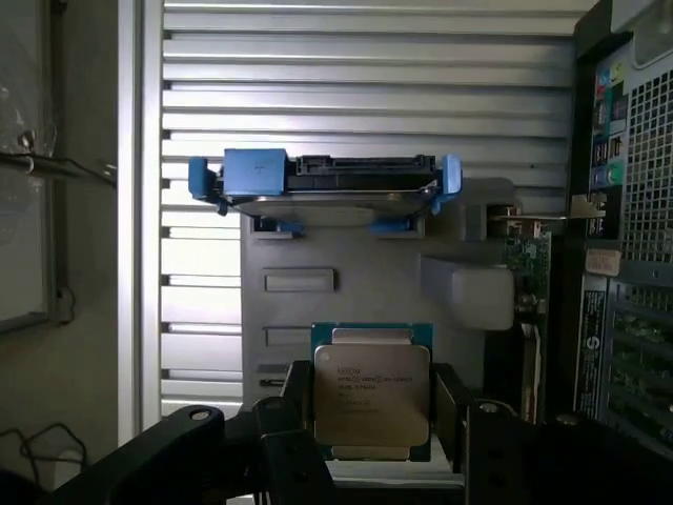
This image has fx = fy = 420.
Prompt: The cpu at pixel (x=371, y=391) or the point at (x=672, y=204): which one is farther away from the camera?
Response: the point at (x=672, y=204)

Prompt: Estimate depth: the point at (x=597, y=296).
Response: about 12.2 inches

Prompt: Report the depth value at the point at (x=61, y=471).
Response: about 47.2 inches

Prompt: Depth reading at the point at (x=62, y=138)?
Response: about 44.6 inches

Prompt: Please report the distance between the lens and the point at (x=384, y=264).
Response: about 12.9 inches

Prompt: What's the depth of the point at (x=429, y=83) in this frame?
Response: about 12.9 inches

